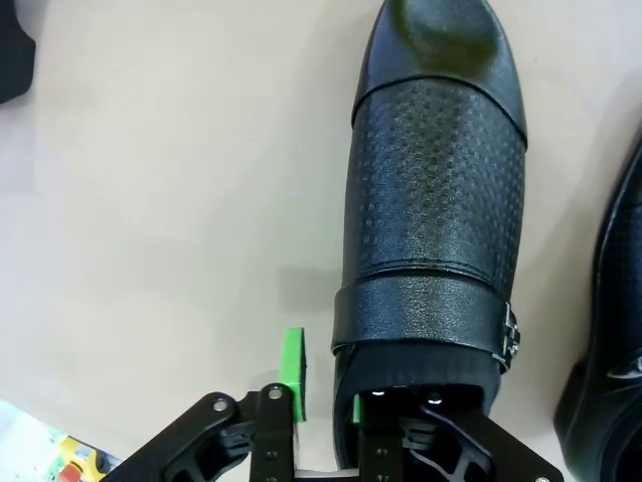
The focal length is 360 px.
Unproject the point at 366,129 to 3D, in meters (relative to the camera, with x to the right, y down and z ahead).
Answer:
(0.018, -0.045, 0.141)

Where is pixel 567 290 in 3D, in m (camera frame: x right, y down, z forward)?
(0.154, 0.030, 0.191)

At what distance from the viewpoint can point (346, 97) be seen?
0.176 m

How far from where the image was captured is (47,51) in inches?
7.10

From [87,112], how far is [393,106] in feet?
0.624

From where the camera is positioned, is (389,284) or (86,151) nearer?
(389,284)

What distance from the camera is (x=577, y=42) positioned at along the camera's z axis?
14.7cm

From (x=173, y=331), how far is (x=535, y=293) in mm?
236

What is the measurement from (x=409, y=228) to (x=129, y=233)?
0.581ft

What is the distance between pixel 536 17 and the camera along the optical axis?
14.7 cm

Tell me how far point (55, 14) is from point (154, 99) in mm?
121

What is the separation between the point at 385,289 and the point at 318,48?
0.127 meters

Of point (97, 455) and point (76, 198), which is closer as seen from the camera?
point (76, 198)

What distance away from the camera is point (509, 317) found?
124mm

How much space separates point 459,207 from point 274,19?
134 mm

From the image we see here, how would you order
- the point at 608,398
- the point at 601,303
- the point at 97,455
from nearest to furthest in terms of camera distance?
1. the point at 608,398
2. the point at 601,303
3. the point at 97,455

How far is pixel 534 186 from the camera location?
0.176 metres

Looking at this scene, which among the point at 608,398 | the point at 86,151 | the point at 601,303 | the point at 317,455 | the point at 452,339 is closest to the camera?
the point at 452,339

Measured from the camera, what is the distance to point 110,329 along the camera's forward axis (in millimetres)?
239

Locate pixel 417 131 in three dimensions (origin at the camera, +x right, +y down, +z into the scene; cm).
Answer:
(3.6, -4.1, 13.0)

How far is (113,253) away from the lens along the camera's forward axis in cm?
21.8

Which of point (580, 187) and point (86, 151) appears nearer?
point (580, 187)

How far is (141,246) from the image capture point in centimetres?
21.4
